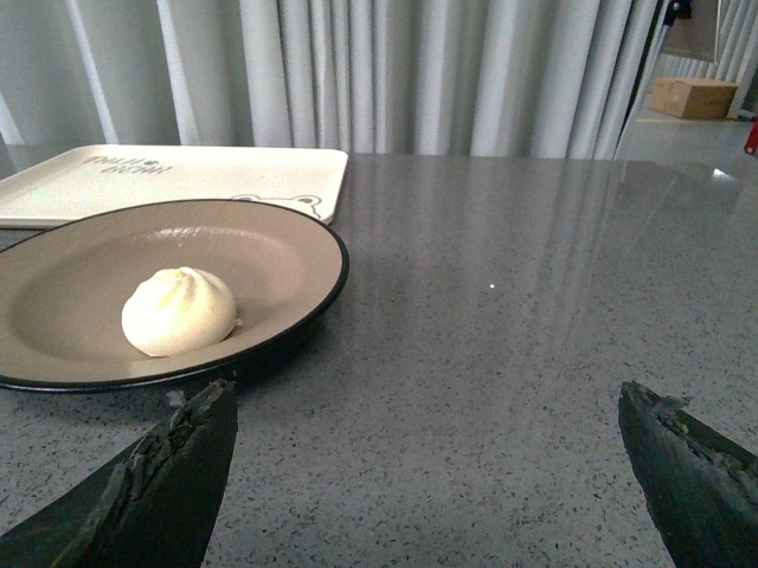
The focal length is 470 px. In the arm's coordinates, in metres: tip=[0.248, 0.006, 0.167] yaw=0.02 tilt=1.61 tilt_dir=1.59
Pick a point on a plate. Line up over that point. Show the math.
Plate: at (278, 255)
Going straight down, the gripper lands: below the picture
Gap right in the picture ~ -0.080 m
Gap up in the picture ~ 0.230 m
Picture right, in the arm's axes = (cos(yaw), sin(yaw)) = (cos(0.02), sin(0.02)) = (1.000, 0.020)
Picture up, in the arm's axes = (-sin(yaw), cos(yaw)) = (-0.020, 1.000)
Move = gap right * picture right + gap up * picture up = -0.080 * (1.000, 0.020) + 0.230 * (-0.020, 1.000) = (-0.085, 0.228) m
New position = tip + move = (0.248, 0.006) + (-0.085, 0.228) = (0.163, 0.234) m
Distance to move = sqrt((-0.085)**2 + 0.228**2) = 0.243 m
Lined up before moving (within 0.02 m)? 0.243 >= 0.02, so no
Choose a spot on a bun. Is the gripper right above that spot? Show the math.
Bun: at (178, 310)
Going straight down, the gripper lands: below the picture
Gap right in the picture ~ -0.109 m
Gap up in the picture ~ 0.124 m
Picture right, in the arm's axes = (cos(yaw), sin(yaw)) = (cos(0.02), sin(0.02)) = (1.000, 0.020)
Picture up, in the arm's axes = (-sin(yaw), cos(yaw)) = (-0.020, 1.000)
Move = gap right * picture right + gap up * picture up = -0.109 * (1.000, 0.020) + 0.124 * (-0.020, 1.000) = (-0.111, 0.122) m
New position = tip + move = (0.248, 0.006) + (-0.111, 0.122) = (0.137, 0.128) m
Distance to move = sqrt((-0.111)**2 + 0.122**2) = 0.165 m
Lined up (within 0.02 m)? 0.165 >= 0.02, so no
